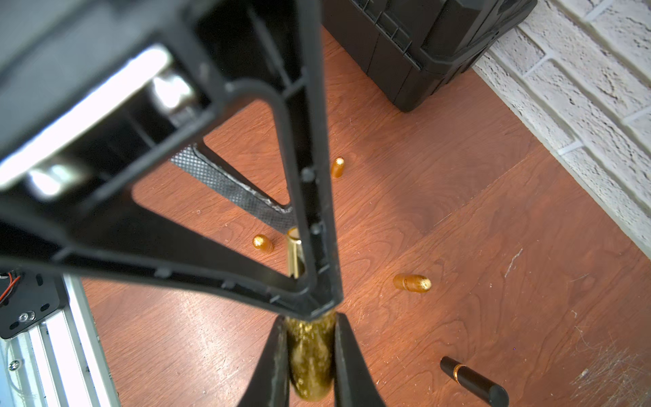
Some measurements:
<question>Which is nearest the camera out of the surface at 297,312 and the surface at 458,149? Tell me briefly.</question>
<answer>The surface at 297,312.</answer>
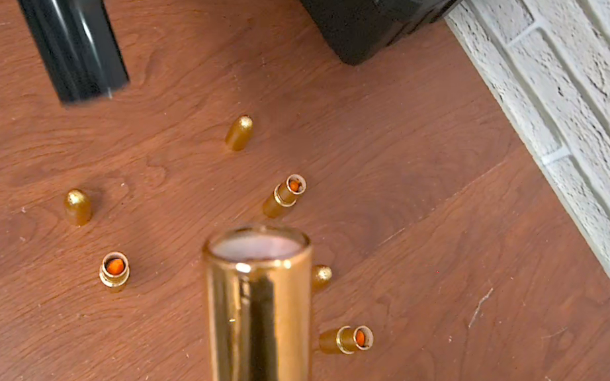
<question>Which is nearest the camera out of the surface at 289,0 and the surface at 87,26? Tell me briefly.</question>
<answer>The surface at 87,26.</answer>
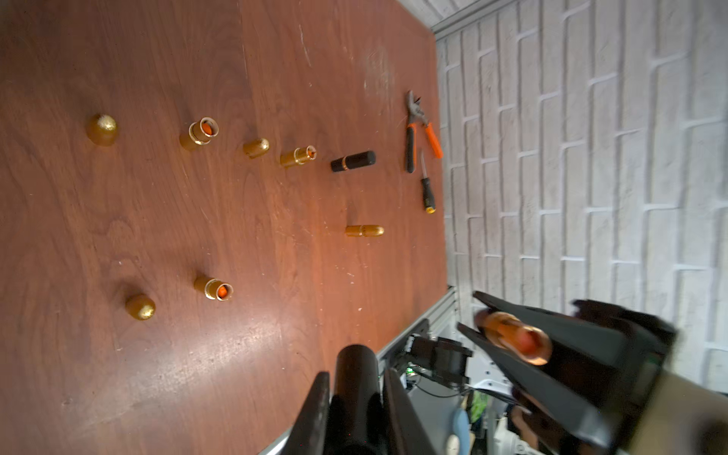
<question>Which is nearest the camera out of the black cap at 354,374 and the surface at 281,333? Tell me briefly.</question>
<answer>The black cap at 354,374.</answer>
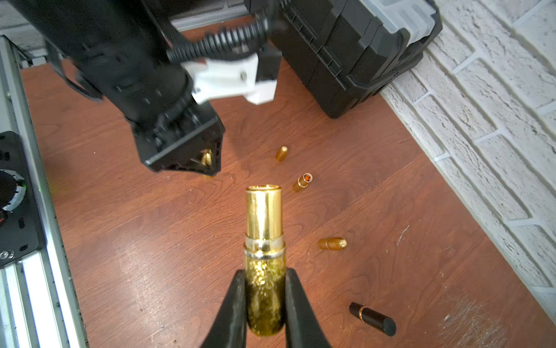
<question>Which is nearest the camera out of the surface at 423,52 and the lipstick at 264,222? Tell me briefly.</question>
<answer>The lipstick at 264,222.</answer>
